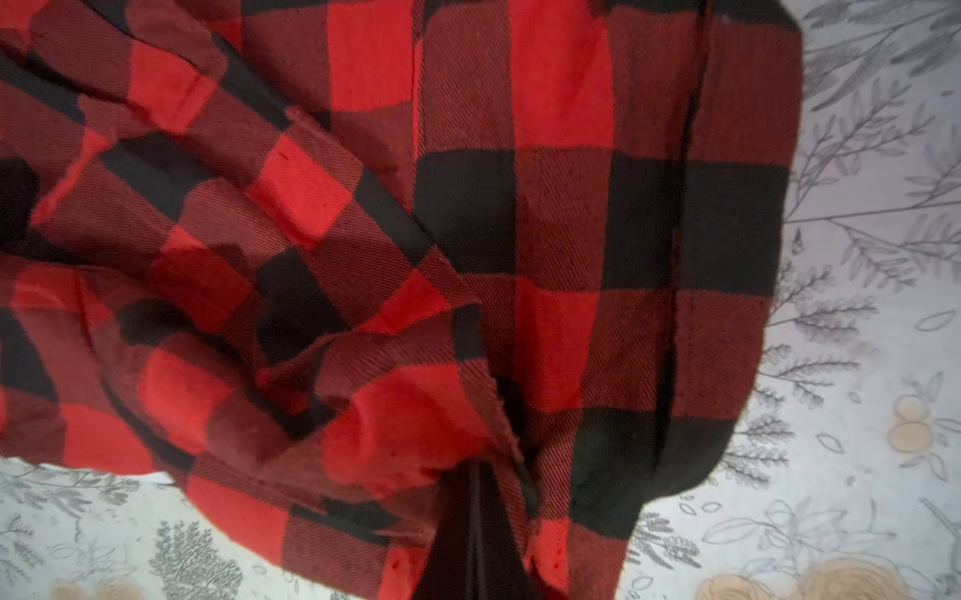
- fingertips to the cloth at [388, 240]: 2.9 centimetres to the left, then 4.9 centimetres up, then 5.5 centimetres forward
